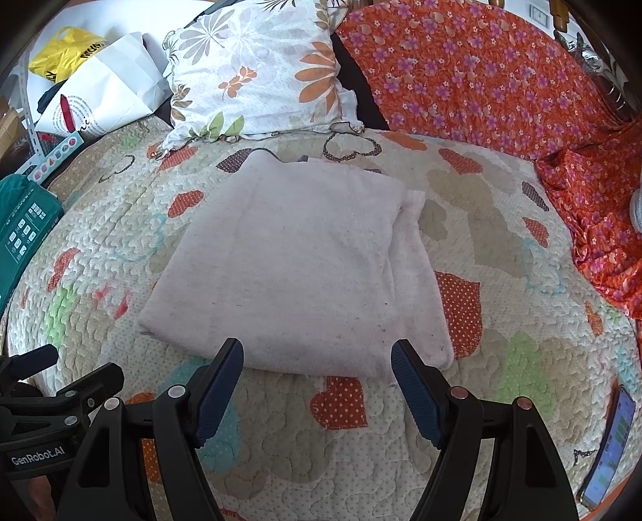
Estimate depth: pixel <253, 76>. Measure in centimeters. 34.8 centimeters
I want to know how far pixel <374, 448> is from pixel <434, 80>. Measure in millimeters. 605 millimeters
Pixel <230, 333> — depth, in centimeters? 15.7 centimeters
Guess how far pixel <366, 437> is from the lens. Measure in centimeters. 14.2 centimeters
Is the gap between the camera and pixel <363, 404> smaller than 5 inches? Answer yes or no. no
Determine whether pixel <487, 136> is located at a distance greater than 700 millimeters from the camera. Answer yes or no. no
